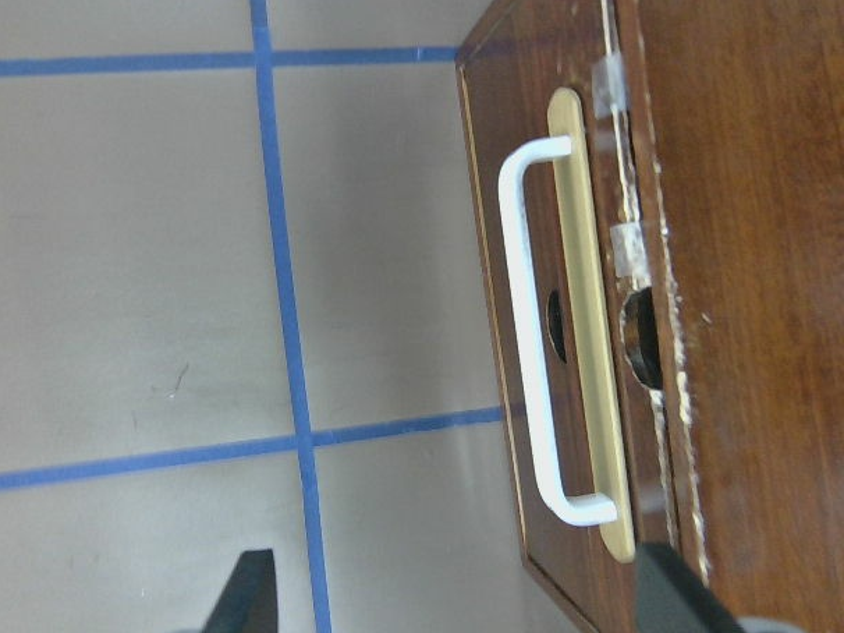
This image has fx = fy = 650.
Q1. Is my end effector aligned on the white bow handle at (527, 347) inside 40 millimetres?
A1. no

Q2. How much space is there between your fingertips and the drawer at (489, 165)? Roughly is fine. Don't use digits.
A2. two hundred eighty-four millimetres

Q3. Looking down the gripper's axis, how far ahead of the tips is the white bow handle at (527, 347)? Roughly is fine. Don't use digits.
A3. one hundred twenty-seven millimetres

